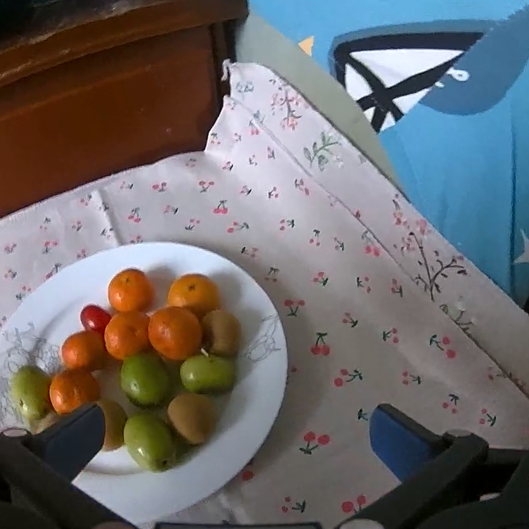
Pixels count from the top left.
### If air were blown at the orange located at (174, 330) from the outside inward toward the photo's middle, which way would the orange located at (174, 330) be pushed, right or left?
right

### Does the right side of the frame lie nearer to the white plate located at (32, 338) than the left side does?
no

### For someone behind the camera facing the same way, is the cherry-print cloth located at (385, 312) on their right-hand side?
yes

